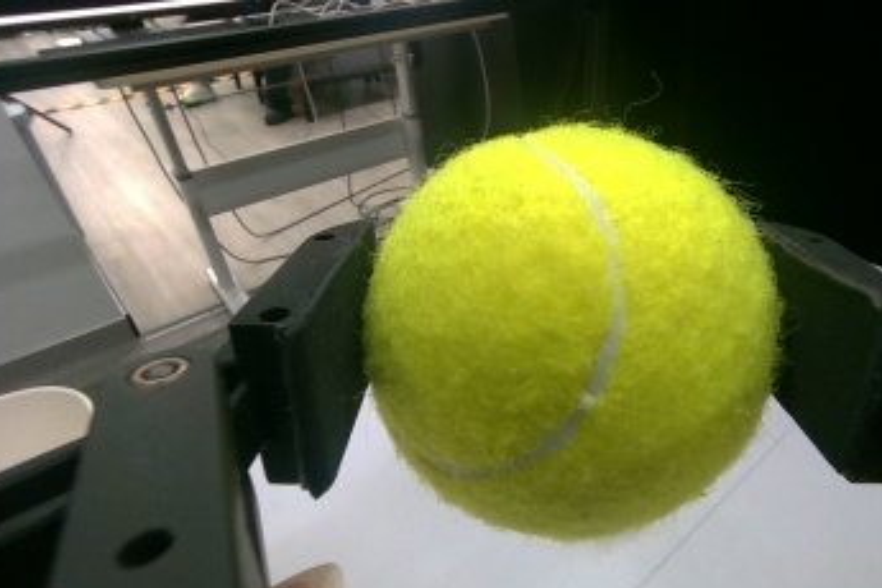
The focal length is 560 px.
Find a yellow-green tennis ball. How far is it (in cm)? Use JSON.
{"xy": [573, 302], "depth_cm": 7.7}
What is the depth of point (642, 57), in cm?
148.9
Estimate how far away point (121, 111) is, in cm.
376.6
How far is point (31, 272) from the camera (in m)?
1.408
